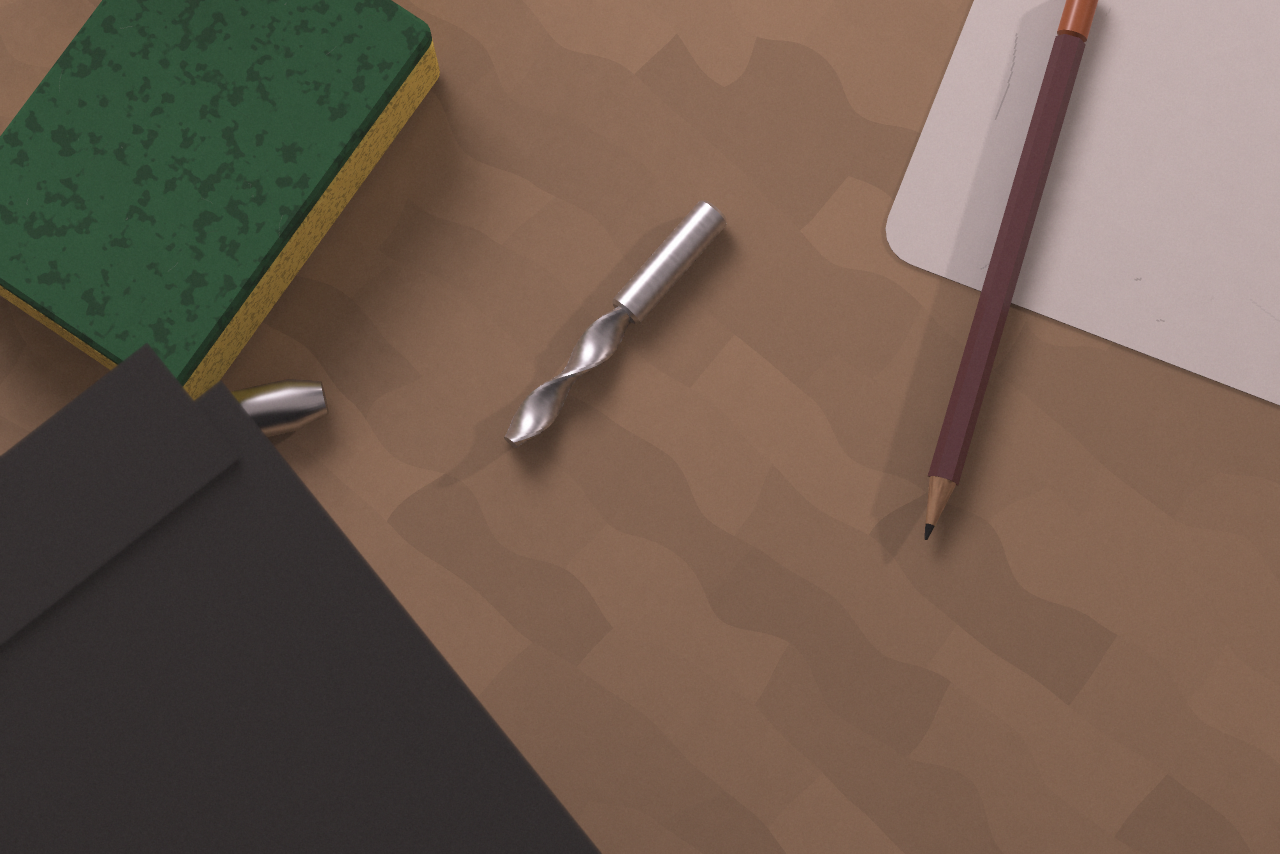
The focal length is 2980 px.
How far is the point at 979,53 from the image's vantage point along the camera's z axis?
2.248 ft

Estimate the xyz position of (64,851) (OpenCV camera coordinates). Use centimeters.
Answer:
(-5.7, 4.2, 29.7)

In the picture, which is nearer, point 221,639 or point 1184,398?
point 221,639

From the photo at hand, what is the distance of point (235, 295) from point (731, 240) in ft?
0.374

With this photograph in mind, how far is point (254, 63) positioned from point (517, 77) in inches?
2.53

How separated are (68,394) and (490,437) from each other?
96mm

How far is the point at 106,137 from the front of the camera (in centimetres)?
65.2

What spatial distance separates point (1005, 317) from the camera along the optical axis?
668 millimetres

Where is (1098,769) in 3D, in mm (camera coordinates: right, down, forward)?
(100, 75, 653)

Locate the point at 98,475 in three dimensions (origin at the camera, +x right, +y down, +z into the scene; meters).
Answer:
(-0.055, 0.005, 0.304)

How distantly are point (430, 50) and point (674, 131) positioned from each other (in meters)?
0.060

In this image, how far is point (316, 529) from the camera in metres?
0.304

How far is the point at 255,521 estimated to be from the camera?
30.4 cm

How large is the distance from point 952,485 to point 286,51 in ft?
0.575

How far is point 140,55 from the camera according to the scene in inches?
25.83

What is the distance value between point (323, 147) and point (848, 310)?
0.123m

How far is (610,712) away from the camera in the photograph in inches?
25.83

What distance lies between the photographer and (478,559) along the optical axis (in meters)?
0.663

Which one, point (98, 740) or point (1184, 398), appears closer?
point (98, 740)

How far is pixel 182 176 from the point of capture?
0.650 metres

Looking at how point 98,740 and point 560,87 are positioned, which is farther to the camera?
point 560,87
